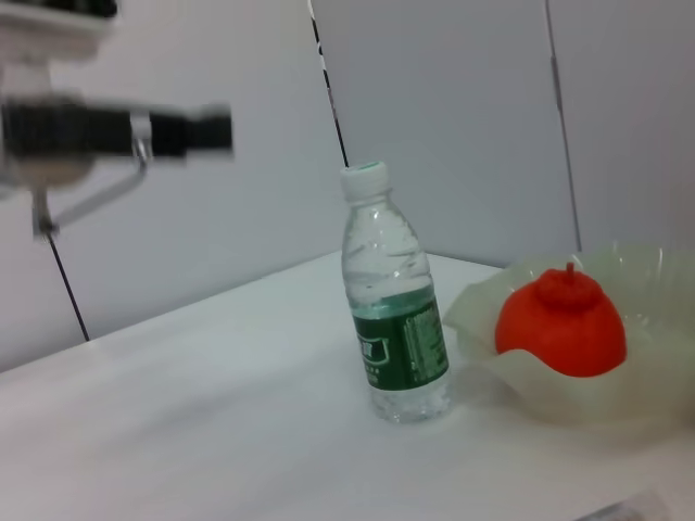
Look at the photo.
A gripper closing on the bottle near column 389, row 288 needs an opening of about 6 cm.
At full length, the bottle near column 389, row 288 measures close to 18 cm.
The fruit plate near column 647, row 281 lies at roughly 51 cm from the camera.
